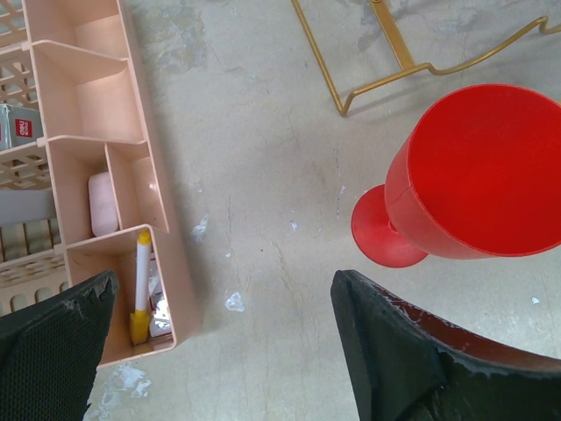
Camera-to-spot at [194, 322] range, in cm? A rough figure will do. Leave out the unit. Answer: 30
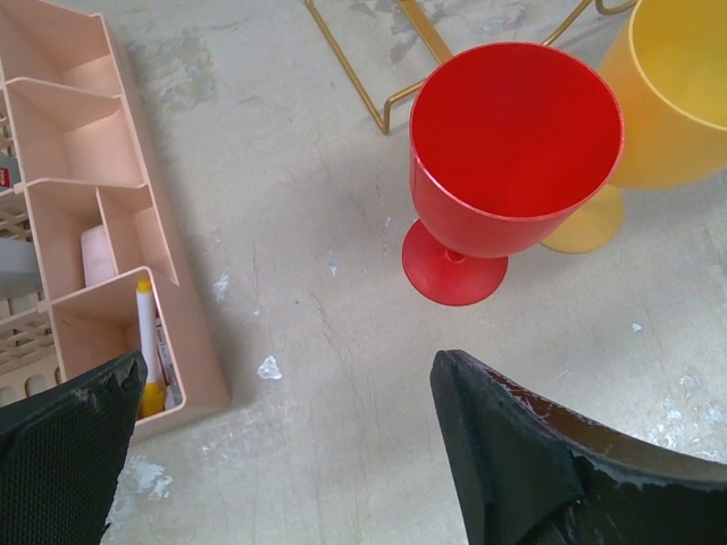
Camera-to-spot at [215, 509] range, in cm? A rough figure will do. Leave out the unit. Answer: 32
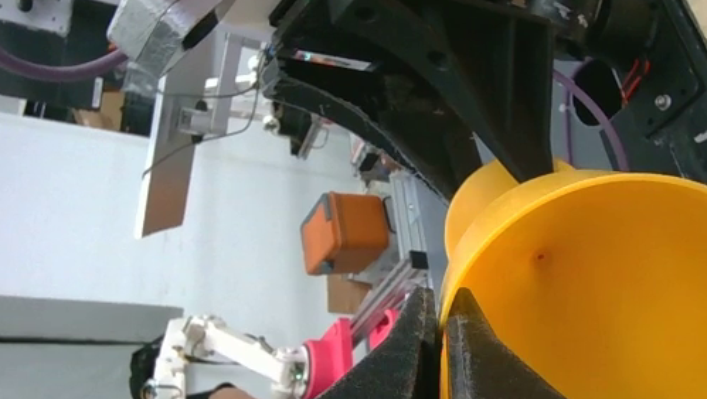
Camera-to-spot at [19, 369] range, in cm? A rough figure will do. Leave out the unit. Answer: 253
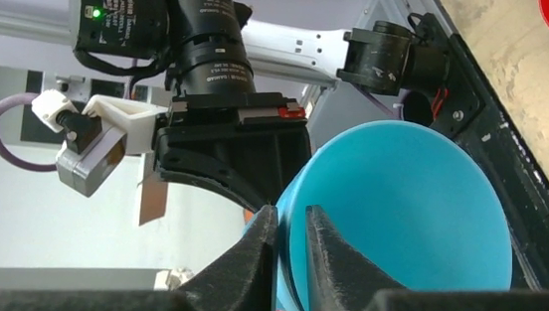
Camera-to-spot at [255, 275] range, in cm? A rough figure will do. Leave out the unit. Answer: 8
